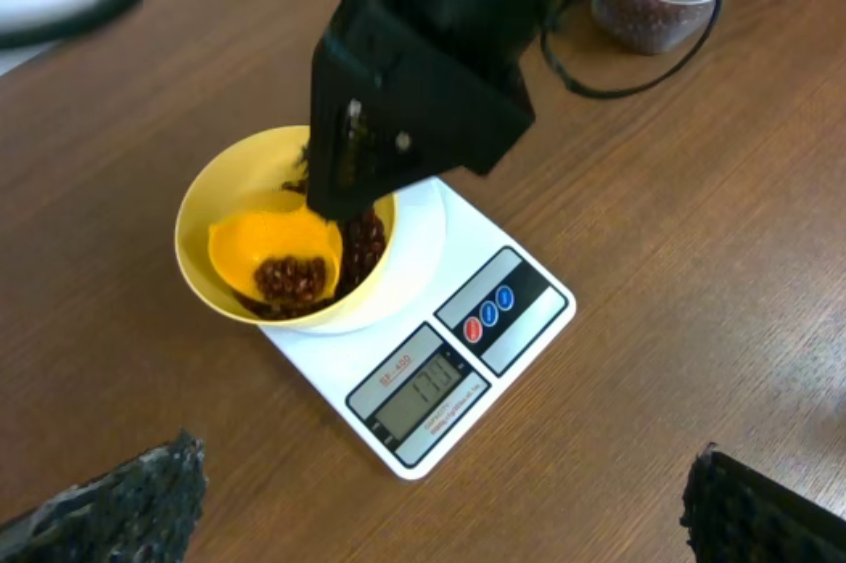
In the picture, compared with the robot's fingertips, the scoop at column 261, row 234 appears higher.
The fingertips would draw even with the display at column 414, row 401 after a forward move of 17.4 centimeters.
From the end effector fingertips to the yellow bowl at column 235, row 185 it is 26.0 centimeters.
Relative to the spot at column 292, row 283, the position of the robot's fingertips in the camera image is lower.
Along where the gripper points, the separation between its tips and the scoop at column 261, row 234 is 17.7 centimeters.
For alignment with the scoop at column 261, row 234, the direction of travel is left.
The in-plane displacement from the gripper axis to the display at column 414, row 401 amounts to 2.2 centimeters left and 11.9 centimeters down.
